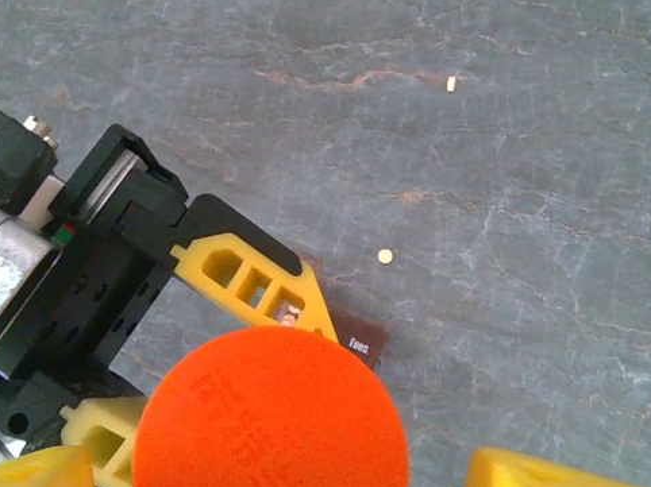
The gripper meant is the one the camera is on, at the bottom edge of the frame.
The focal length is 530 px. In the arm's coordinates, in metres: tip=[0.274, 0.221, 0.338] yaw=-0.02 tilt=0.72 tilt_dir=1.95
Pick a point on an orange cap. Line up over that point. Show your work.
Orange cap: pixel (270, 459)
Spot straight below the gripper: (280, 471)
Gap right in the image ≈ -0.001 m
Gap up in the image ≈ 0.003 m
Image right, in the arm's axes = (cos(yaw), sin(yaw)) = (cos(-0.02), sin(-0.02)) = (1.000, -0.020)
Image up, in the arm's axes = (-sin(yaw), cos(yaw)) = (0.020, 1.000)
Move = gap right × image right + gap up × image up = -0.001 × (1.000, -0.020) + 0.003 × (0.020, 1.000) = (-0.001, 0.003) m
Target = tip + move = (0.274, 0.221) + (-0.001, 0.003) = (0.273, 0.224) m
Distance to move = √((-0.001)² + 0.003²) = 0.003 m
Lined up before the move (within 0.02 m)? 0.003 < 0.02, so yes
